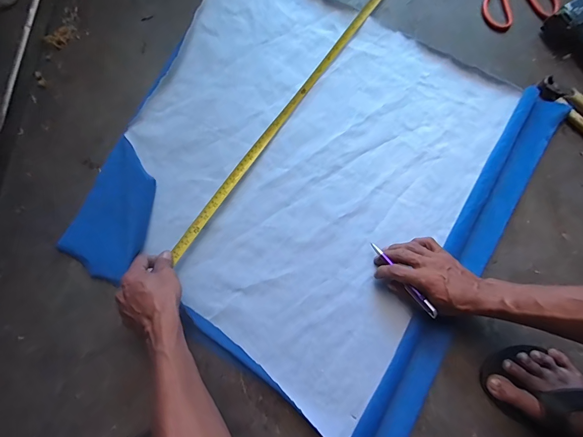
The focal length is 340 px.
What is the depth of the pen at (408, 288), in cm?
51.9
